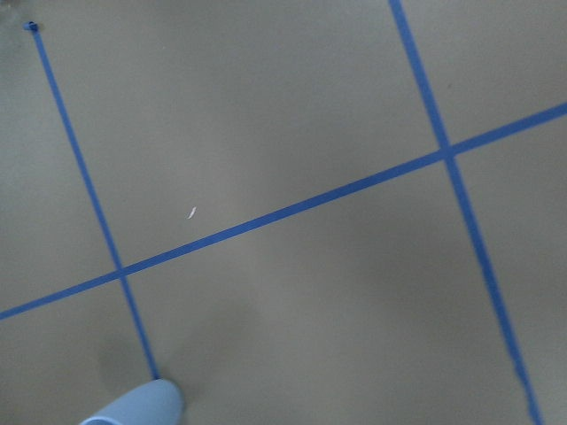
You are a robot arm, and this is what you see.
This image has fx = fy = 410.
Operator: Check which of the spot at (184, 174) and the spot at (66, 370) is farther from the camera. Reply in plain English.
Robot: Looks like the spot at (66, 370).
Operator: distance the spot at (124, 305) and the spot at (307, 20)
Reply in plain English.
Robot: Close to 0.391 m.
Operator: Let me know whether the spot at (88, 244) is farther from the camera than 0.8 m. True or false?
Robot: false
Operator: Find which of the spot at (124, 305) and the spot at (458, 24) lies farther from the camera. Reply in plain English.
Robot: The spot at (124, 305) is further away.
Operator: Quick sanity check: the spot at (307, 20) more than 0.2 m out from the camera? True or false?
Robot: true
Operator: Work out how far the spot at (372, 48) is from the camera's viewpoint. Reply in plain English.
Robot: Depth: 0.395 m.
